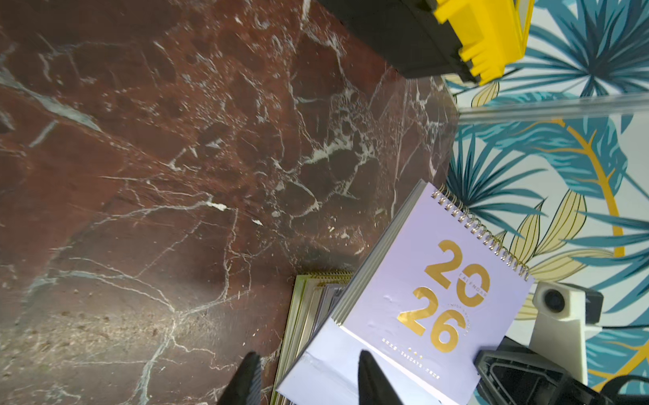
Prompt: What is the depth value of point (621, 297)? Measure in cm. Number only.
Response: 61.8

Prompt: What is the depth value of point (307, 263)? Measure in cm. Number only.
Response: 38.0

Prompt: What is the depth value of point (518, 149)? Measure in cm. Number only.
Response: 79.0

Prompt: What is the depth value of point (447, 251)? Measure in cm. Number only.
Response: 23.7

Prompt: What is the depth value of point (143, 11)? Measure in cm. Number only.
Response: 19.5

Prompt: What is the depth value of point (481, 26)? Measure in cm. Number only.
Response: 30.8

